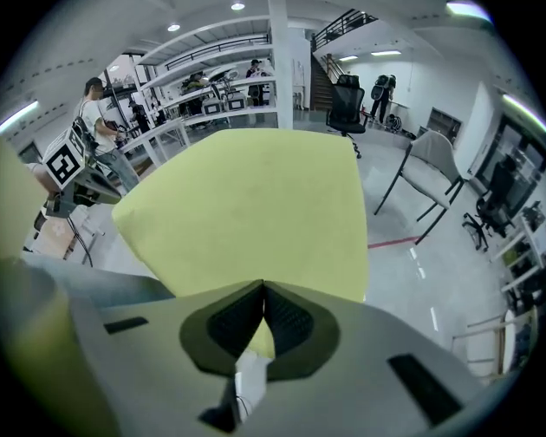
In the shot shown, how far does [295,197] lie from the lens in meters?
0.219

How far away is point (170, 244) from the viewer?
17.0 centimetres

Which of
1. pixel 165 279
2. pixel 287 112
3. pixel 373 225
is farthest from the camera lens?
pixel 287 112

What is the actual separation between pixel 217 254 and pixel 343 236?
169 millimetres

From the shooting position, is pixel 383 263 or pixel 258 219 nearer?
pixel 258 219

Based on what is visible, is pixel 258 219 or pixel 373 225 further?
pixel 373 225

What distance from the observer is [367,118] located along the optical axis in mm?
1360

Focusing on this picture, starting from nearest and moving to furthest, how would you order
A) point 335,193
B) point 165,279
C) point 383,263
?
point 165,279
point 335,193
point 383,263

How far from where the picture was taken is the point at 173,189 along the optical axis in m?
0.263

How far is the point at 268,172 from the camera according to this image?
0.270 metres

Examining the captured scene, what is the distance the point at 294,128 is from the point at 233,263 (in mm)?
2694

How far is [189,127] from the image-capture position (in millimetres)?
2674

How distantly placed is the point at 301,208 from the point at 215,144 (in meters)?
0.425

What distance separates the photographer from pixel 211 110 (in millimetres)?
1471

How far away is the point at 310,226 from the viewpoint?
17.9 centimetres

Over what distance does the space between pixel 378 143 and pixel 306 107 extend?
2283mm

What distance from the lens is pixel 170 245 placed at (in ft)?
0.550

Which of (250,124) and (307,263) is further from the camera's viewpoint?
(250,124)

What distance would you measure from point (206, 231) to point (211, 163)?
0.234 metres

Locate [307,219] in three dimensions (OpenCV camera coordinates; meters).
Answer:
(0.050, 0.002, 0.187)

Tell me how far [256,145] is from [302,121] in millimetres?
2421

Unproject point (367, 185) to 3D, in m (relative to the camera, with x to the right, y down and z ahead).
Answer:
(1.046, -0.369, 1.273)

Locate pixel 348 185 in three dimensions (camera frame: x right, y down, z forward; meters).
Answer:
(0.148, -0.065, 0.234)
